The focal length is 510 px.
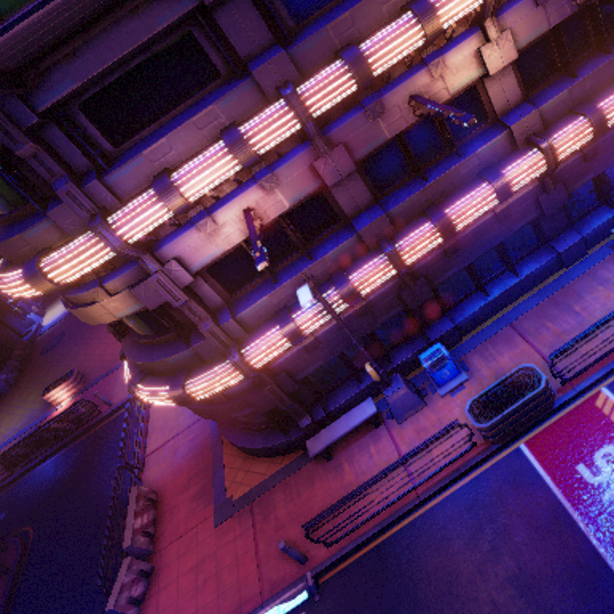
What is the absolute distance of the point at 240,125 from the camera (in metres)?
11.7

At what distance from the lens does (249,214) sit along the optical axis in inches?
489

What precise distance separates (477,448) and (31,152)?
12.5m

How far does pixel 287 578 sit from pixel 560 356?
9575mm

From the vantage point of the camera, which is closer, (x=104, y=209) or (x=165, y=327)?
(x=104, y=209)

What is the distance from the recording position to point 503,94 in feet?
42.6

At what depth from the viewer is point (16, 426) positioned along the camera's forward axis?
3239 cm

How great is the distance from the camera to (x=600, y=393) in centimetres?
1237

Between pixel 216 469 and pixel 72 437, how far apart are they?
11.6 metres

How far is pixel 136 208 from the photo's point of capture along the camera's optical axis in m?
11.7

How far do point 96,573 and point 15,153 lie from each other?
1481 centimetres

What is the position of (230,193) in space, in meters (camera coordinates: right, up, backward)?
(-1.78, 2.81, -12.80)

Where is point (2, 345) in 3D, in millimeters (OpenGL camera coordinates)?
(-22005, -2653, -41799)

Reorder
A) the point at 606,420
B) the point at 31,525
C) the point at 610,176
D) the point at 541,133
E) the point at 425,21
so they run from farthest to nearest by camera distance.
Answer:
the point at 31,525 → the point at 610,176 → the point at 541,133 → the point at 606,420 → the point at 425,21

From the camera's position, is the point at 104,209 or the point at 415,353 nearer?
the point at 104,209

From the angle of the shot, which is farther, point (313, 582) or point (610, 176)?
point (610, 176)

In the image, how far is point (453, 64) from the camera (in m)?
12.0

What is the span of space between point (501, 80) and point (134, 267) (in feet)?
34.8

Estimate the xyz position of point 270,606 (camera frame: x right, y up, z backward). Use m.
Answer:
(-0.83, -7.76, -13.99)

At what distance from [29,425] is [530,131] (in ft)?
99.4

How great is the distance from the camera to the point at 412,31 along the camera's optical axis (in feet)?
35.0

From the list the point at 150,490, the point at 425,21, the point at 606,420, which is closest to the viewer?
the point at 425,21

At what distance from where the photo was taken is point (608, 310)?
13628mm
